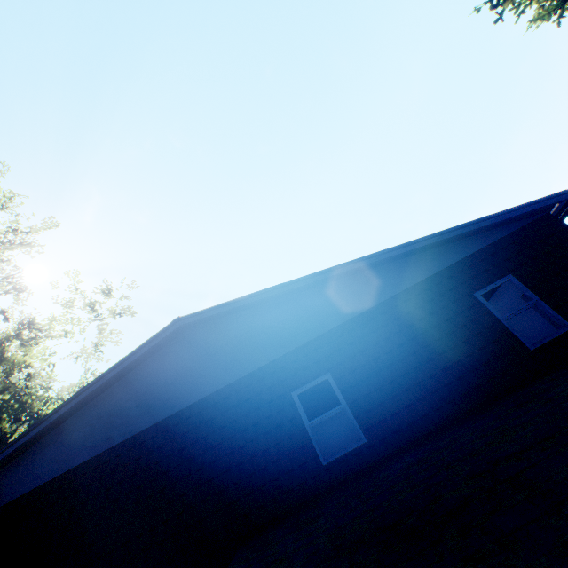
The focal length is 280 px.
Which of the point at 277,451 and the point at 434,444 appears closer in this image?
the point at 434,444

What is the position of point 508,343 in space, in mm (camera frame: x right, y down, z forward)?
(4899, 1285, 6184)

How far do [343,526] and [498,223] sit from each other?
7.49 metres

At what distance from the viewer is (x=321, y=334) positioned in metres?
7.30

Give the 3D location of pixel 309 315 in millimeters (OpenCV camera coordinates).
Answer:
(681, 848, 7645)

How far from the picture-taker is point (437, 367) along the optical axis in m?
6.28

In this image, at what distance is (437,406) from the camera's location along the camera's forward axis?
592cm

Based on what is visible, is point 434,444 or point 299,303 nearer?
point 434,444

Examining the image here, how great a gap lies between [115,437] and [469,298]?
9.47 metres

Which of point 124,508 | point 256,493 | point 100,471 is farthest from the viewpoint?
point 100,471

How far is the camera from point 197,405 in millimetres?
7148

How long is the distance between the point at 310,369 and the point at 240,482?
2791 mm

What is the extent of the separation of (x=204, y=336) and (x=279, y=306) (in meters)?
2.30

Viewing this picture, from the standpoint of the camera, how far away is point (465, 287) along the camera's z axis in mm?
7012

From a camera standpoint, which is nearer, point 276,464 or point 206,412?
point 276,464

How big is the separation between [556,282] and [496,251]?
136cm

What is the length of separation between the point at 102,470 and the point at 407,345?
7.94 m

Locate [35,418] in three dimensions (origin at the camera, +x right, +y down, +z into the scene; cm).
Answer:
(-3633, 1969, 4159)

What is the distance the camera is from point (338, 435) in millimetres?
14812

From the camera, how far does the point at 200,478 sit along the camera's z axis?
6.30 metres

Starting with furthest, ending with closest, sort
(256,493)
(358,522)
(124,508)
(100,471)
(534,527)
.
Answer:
(100,471) → (124,508) → (256,493) → (358,522) → (534,527)

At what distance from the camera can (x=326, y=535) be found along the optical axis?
4.07m

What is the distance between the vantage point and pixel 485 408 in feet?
18.5
